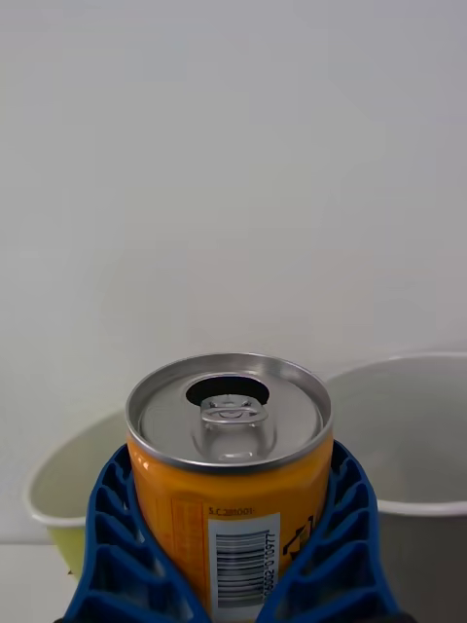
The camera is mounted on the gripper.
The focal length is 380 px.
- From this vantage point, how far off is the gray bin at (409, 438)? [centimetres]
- approx. 36.7 cm
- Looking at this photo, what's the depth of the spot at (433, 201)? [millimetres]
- approx. 325 mm
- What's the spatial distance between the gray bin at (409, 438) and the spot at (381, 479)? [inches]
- approx. 2.0 in
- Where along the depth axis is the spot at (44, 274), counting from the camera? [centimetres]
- approx. 42.8 cm
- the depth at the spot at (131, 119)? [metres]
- approx. 0.363 m
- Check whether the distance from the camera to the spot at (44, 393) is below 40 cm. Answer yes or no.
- no
